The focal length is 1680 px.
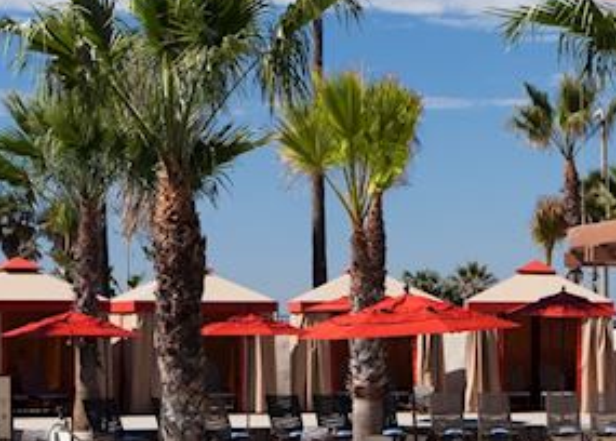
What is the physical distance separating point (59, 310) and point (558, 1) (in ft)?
85.8

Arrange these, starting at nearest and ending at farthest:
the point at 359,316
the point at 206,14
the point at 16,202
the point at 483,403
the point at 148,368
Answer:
1. the point at 206,14
2. the point at 359,316
3. the point at 483,403
4. the point at 148,368
5. the point at 16,202

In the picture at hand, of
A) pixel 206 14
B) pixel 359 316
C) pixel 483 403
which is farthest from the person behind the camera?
pixel 483 403

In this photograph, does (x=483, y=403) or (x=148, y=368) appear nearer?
(x=483, y=403)

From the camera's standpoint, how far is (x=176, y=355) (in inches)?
552

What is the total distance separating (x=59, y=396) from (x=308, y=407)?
223 inches

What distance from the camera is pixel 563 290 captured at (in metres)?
32.2

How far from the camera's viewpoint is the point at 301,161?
23.8m

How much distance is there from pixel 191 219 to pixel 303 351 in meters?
24.2

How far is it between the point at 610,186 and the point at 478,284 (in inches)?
688

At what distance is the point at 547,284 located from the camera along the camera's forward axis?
34.0 m

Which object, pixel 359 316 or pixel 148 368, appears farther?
pixel 148 368

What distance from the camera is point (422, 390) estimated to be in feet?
117

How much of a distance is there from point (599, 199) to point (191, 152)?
4185 centimetres

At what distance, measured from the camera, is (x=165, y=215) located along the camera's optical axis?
14.1 metres

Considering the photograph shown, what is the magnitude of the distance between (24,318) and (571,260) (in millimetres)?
20469

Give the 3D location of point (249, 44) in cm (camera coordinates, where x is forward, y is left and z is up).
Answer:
(1402, 48, 145)

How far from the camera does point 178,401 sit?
551 inches

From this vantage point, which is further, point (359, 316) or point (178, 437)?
point (359, 316)

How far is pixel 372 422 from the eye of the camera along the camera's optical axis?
71.7ft

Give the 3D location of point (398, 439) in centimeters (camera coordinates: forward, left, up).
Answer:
(2161, -117, -283)

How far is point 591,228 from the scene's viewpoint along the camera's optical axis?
1761cm

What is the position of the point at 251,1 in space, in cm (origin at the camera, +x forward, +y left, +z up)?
(1402, 47, 180)
